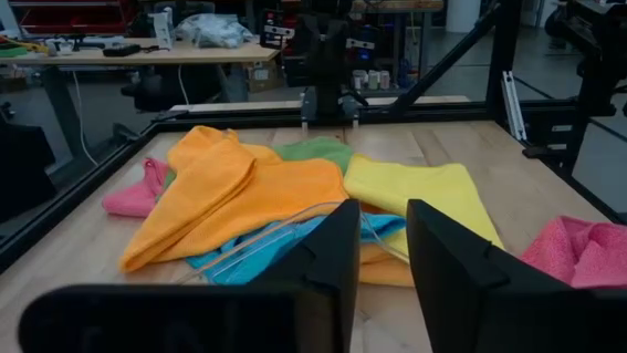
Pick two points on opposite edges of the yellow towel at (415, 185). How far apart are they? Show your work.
Physical size ≈ 20.1 cm
Opposite edges: (350, 164), (484, 207)
Apparent size = √((484 − 350)² + (207 − 164)²) = 141 px
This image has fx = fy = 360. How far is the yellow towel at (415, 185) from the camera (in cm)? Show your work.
Distance from the camera = focal length × physical size ÷ apparent size = 360 × 20.1 ÷ 141 = 51.3 cm
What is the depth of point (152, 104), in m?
2.504
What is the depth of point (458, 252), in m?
0.071
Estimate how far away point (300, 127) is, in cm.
78.3
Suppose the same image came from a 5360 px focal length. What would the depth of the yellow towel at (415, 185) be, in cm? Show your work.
Distance from the camera = focal length × physical size ÷ apparent size = 5360 × 20.1 ÷ 141 = 764.1 cm
